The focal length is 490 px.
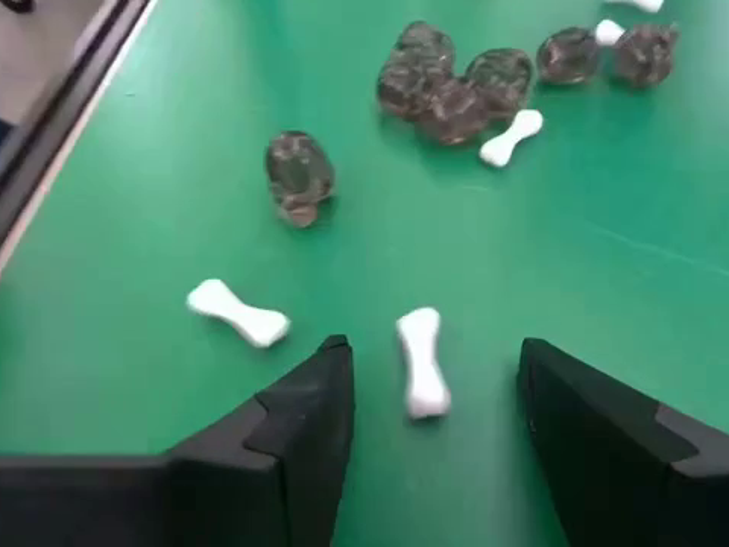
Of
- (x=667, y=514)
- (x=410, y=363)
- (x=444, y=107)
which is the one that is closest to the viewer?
(x=667, y=514)

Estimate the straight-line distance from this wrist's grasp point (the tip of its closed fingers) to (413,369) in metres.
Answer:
0.007

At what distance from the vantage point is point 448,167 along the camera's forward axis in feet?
0.482

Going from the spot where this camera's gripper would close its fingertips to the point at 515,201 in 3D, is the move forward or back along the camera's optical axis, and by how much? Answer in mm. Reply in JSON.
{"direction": "forward", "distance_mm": 30}

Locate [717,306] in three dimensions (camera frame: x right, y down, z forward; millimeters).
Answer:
(86, 8, 114)

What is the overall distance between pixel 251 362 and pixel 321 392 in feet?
0.157

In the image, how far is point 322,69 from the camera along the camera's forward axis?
18.0 centimetres

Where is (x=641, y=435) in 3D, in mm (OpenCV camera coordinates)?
(37, 22, 63)

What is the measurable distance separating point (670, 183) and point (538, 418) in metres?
0.085

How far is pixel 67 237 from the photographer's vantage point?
0.485 feet

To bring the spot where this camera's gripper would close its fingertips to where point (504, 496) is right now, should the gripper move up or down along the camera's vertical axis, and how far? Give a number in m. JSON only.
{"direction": "down", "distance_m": 0.026}

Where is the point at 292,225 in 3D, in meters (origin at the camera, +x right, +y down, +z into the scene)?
(-0.020, -0.013, 0.140)

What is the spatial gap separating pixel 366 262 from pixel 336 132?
0.052 metres

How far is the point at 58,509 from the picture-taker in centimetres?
3.5

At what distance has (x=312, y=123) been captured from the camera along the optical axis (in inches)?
6.46

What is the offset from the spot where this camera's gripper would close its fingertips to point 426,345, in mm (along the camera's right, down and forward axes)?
(-3, -2, 6)

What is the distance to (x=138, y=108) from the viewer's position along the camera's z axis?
178 millimetres

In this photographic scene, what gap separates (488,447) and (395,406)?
22 mm

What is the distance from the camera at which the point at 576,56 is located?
0.510 ft

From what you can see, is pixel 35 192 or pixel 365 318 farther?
pixel 35 192

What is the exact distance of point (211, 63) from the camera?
0.189m

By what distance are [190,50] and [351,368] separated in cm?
15.6

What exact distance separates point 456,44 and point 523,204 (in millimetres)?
79

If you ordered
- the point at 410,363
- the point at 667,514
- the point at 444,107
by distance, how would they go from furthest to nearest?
the point at 444,107
the point at 410,363
the point at 667,514

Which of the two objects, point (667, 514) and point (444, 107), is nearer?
point (667, 514)

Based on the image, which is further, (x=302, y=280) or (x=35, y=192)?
(x=35, y=192)

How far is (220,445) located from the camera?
62 millimetres
